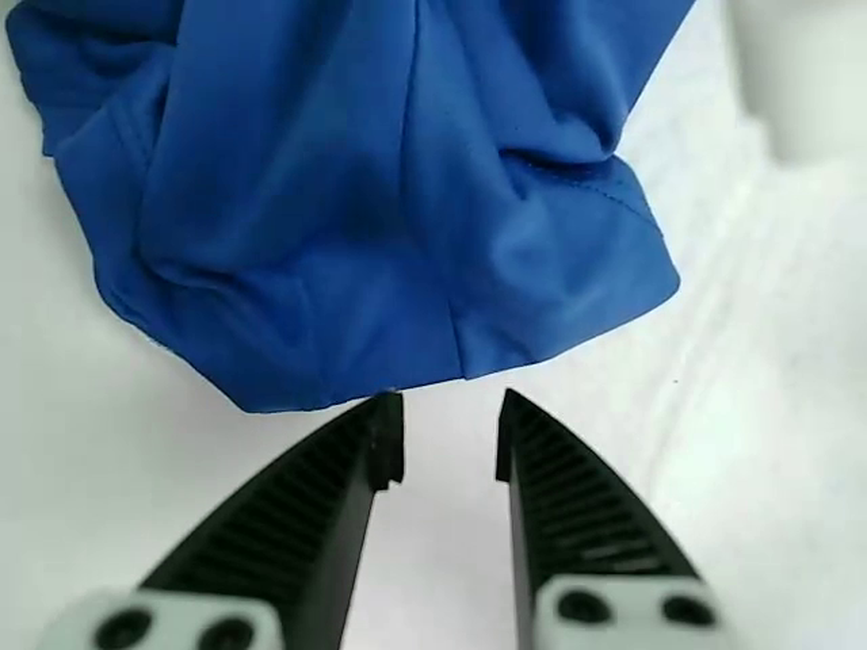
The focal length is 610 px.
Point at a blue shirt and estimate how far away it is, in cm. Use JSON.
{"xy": [367, 188], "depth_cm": 13.7}
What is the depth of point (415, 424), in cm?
20.6
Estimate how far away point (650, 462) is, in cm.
20.3
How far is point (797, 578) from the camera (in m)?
0.21
